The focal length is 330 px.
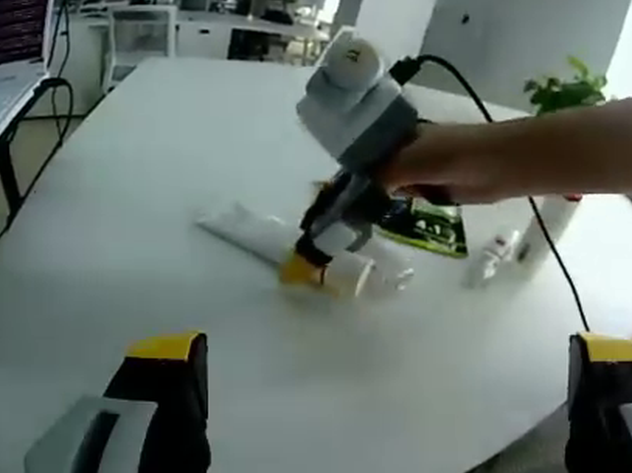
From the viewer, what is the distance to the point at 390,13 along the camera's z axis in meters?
2.397

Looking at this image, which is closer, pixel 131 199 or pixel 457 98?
pixel 131 199

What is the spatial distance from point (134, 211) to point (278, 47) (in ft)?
12.327

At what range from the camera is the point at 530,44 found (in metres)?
2.091

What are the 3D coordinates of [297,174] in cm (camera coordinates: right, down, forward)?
(-2.8, -8.9, 47.2)

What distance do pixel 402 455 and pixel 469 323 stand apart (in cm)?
15.8

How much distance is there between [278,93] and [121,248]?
0.602 meters

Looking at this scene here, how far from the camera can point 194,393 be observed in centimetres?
8.0

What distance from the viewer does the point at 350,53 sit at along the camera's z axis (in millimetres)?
175

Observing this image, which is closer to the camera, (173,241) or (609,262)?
(173,241)

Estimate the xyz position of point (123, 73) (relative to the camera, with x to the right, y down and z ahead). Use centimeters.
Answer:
(-122.9, -89.0, 156.2)

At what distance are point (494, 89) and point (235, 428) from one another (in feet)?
10.950

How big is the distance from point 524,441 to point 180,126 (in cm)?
64.7

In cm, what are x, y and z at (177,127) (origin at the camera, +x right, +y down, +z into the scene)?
(-25.6, -18.1, 53.1)

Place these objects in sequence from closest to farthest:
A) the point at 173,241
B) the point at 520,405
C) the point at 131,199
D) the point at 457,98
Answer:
the point at 520,405
the point at 173,241
the point at 131,199
the point at 457,98

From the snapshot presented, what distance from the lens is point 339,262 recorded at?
0.986 ft

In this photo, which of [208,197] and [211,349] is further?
[208,197]

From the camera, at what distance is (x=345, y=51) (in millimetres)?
175

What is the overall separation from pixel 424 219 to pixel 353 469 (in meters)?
0.330

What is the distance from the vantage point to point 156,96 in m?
0.632

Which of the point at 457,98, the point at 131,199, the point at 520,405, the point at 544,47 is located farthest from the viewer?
the point at 544,47

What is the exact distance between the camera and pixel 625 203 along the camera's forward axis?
0.669 metres

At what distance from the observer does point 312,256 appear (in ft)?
0.840
